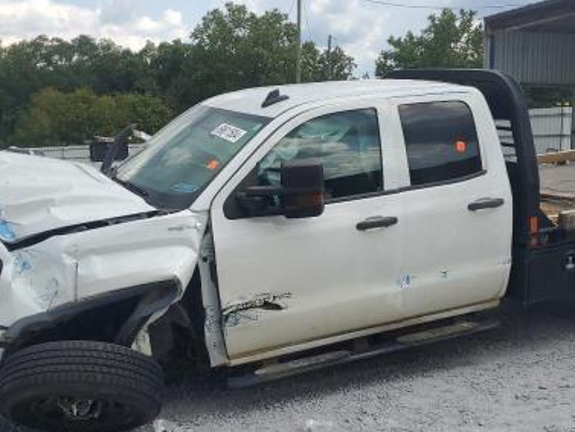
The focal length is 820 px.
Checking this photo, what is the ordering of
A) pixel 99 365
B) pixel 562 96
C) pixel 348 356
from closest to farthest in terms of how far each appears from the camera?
pixel 99 365
pixel 348 356
pixel 562 96

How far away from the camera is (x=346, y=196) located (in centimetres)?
495

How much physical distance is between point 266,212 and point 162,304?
801mm

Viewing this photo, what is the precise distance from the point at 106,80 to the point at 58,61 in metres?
6.36

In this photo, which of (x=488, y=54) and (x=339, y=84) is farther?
(x=488, y=54)

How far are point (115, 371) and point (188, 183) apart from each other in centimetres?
126

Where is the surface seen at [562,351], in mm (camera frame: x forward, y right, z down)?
(5780, 1980, 977)

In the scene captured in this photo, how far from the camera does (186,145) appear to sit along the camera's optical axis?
5.31 metres

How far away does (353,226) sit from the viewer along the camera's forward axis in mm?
4893

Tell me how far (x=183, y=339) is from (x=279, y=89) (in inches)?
72.0

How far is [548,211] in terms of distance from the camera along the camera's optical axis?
6.03 m

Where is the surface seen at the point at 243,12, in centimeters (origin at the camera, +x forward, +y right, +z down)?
(6431, -339, -1562)

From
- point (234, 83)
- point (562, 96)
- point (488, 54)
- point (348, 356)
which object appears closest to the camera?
point (348, 356)

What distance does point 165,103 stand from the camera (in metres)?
64.9

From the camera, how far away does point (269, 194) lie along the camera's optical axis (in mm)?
4596

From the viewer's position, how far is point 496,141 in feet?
18.0

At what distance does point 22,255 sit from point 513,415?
285 centimetres

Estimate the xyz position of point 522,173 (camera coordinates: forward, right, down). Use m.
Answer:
(5.54, 1.60, -0.29)

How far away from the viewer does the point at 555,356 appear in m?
5.68

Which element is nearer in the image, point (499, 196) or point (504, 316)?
point (499, 196)

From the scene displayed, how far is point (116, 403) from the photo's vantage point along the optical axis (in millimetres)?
4140

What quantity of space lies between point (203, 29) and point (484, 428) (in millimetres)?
62551

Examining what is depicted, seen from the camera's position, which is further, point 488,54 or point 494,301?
point 488,54
